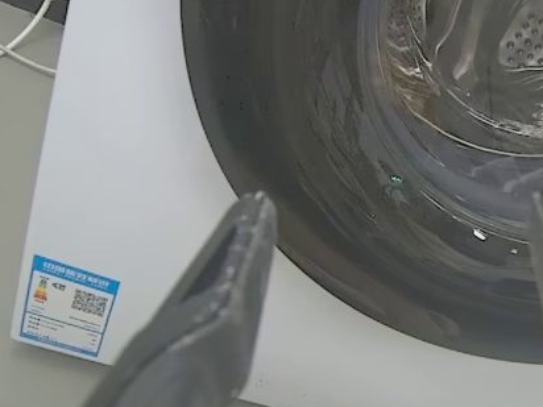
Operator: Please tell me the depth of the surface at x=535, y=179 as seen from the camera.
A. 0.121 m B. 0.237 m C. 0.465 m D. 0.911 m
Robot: C
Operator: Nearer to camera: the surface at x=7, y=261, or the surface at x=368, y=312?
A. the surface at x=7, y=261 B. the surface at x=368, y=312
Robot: B
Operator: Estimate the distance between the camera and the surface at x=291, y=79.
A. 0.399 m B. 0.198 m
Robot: A
